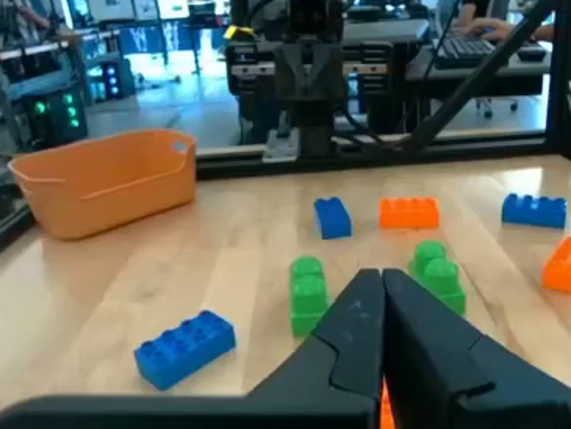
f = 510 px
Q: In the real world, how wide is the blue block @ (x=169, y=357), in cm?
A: I'd put it at 3.1 cm.
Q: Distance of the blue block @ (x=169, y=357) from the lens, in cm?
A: Around 33.9 cm.
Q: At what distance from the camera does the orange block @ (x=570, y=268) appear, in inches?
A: The depth is 16.1 in.
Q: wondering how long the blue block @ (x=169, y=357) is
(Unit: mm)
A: Probably 67 mm.
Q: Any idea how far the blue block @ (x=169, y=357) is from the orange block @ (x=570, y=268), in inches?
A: About 12.4 in, straight-line.
